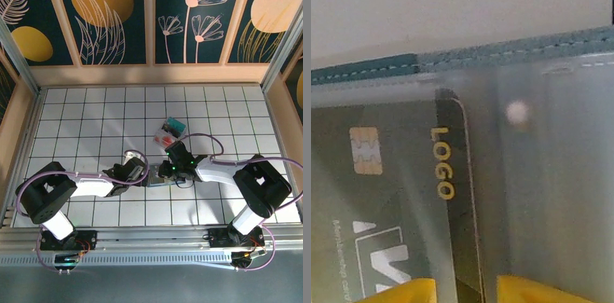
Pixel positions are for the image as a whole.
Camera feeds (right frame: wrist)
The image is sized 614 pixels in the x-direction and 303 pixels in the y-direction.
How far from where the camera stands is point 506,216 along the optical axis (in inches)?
3.68

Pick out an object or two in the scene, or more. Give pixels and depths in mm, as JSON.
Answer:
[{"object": "grey card", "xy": [380, 191], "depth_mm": 102}]

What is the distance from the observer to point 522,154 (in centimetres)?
9.0

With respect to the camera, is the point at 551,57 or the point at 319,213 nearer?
the point at 551,57

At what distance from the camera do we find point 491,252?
0.316 feet

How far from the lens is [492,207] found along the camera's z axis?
0.09 m

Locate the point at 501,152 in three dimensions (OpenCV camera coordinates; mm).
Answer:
(8, 0, 91)

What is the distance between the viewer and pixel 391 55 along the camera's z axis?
104 mm

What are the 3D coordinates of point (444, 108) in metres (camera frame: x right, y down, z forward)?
(-0.004, -0.009, 0.092)

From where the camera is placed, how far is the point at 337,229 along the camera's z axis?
0.11 m

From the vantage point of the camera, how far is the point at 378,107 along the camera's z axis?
0.10 m

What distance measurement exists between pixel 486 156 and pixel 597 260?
31 mm

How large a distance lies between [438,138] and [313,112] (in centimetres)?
3.5

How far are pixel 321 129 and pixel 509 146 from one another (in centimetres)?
4.8

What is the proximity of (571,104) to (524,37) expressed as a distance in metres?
0.02

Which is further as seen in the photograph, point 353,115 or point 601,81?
point 353,115

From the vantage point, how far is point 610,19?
79 mm
